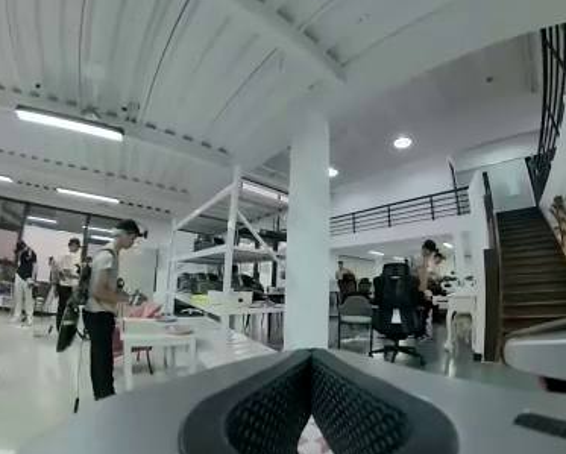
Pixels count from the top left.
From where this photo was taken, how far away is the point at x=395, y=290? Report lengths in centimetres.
approx. 219.0 centimetres
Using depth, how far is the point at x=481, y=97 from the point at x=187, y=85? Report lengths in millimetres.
approx. 6247 millimetres
